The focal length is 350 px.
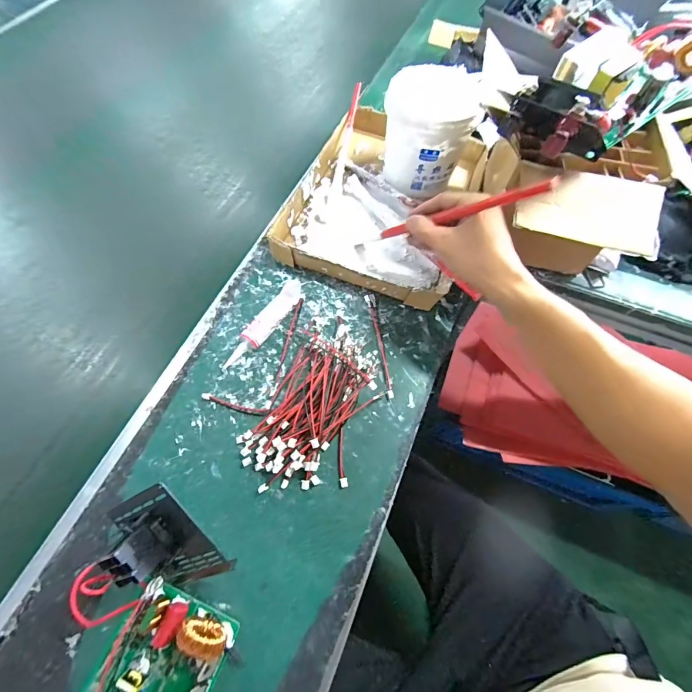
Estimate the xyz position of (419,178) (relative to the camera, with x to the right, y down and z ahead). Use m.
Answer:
(0.103, -0.238, 0.500)

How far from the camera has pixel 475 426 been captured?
2.809 ft

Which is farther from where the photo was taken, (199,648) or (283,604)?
(283,604)

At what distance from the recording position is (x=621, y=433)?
312 millimetres

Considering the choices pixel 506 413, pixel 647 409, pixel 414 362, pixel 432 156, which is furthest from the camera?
pixel 506 413

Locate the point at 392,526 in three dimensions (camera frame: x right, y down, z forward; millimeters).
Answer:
(74, 292, 570)

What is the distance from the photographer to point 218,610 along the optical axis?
306 millimetres

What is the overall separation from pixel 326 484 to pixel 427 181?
42.5cm

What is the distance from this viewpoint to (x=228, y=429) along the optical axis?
37.5 cm

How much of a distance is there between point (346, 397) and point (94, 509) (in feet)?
0.894

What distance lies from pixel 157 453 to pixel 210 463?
5.8cm

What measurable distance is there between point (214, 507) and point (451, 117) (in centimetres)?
50.6

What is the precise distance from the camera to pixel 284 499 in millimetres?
346

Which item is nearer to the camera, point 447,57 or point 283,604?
point 283,604

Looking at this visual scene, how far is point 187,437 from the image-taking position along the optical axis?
37.0 centimetres

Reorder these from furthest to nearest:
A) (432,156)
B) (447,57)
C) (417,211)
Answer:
(447,57), (432,156), (417,211)

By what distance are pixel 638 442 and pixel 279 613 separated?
1.130 feet

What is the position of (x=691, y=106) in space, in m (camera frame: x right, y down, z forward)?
(0.443, -0.308, 0.457)

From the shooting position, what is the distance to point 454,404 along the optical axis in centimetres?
90.2

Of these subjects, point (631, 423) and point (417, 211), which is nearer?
point (631, 423)

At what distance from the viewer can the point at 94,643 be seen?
29.7cm

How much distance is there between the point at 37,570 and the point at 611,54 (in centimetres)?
77.1

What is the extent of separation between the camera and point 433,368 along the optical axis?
0.413 m
